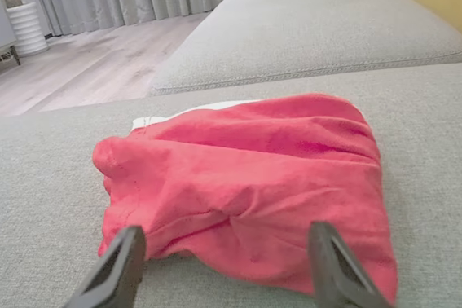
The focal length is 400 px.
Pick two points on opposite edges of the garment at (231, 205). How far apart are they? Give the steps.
Physical size: about 14.5 cm
Edges: (104, 215), (381, 195)
Size in the image = sqrt((381 - 104)^2 + (215 - 195)^2) = 278 px
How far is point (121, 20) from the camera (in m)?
3.785
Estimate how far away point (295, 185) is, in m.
0.183
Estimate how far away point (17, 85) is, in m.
2.472
